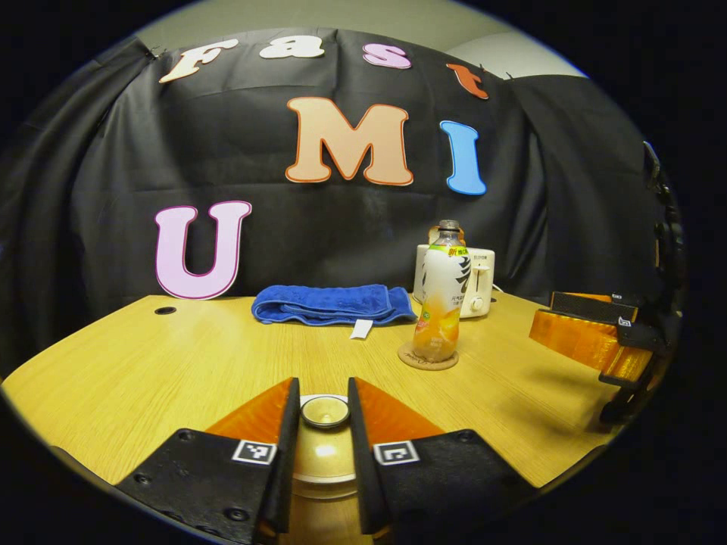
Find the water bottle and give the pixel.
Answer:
(441, 303)

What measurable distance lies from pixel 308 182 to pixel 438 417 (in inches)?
25.07

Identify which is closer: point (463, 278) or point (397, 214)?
point (463, 278)

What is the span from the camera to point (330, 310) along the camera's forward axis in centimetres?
47.7

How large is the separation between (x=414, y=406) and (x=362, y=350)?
15.0 centimetres

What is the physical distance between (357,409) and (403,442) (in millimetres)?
43

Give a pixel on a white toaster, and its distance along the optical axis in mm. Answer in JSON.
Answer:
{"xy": [475, 281], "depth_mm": 492}

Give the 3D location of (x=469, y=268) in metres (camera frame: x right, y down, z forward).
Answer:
(0.138, -0.006, 0.294)

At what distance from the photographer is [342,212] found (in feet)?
2.164

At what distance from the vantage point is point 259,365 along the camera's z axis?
0.907ft

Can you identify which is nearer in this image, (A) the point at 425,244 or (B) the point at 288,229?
(B) the point at 288,229

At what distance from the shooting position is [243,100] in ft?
1.629

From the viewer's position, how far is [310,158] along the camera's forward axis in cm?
57.1

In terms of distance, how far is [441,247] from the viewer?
11.72 inches

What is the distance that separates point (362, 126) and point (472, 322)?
2.154ft

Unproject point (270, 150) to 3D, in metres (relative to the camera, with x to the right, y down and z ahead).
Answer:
(-0.246, -0.395, 0.565)

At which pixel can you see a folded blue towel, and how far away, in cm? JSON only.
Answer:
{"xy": [335, 303], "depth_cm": 51.6}

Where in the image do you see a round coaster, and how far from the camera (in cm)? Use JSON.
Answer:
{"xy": [427, 359], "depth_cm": 31.7}

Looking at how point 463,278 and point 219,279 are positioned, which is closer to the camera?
point 463,278

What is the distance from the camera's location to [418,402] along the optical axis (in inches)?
8.90

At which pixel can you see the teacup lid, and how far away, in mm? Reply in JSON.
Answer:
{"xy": [325, 413], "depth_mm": 109}

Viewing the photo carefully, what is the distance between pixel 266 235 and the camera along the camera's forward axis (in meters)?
0.634
